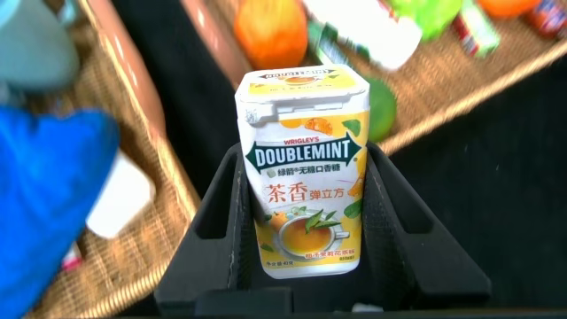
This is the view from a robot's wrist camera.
1. Quick one: the gum carton @ (304,168) or the blue towel @ (49,195), which is farther out from the camera?
The blue towel
2. Can you tell if point (416,26) is more than 50 centimetres away from the camera? Reply YES or NO.
NO
3. What's the depth to point (561,231) in centimeters? Roughly is fine. Spell it out.
Twenty-nine centimetres
4. Where along the depth axis is point (415,95), counting from the camera in centimeters? Roughly is fine. Spell it out.
Thirty-two centimetres
5. What's the camera's distance to point (525,217) in centimeters? Roughly is fine. Spell it out.
Twenty-nine centimetres
